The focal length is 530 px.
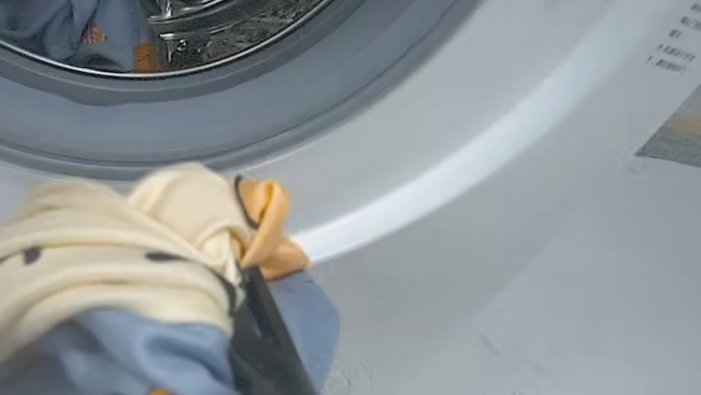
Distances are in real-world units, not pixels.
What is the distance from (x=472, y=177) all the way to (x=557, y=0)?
98 millimetres

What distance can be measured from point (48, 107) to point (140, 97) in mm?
50

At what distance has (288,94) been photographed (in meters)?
0.277

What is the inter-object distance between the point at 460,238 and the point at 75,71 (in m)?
0.256

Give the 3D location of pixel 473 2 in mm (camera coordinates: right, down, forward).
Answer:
(54, -88, 257)

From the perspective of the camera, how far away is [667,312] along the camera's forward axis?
98.6 centimetres

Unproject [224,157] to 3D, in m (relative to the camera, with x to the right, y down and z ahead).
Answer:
(-0.068, -0.021, 0.279)

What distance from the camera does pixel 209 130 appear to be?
0.882ft

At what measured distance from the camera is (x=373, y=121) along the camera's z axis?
0.961 feet

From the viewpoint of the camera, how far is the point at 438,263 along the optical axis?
37.0 centimetres

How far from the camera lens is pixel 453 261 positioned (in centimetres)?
37.3

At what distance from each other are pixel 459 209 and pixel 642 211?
3.451 feet

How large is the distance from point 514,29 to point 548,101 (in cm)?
4.6

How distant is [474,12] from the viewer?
0.263 m

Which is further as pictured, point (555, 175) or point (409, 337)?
point (409, 337)

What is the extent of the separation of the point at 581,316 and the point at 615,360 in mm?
74

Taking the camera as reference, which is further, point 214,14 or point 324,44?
point 214,14

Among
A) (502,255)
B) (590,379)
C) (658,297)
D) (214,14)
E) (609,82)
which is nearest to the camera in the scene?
(609,82)

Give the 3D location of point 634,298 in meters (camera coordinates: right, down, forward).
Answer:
(0.461, 0.169, 0.975)

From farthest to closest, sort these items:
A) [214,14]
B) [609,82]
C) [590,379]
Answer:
[590,379], [214,14], [609,82]

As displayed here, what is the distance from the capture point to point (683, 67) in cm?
30.2

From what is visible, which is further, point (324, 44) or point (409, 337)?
point (409, 337)

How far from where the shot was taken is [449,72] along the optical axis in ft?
0.931
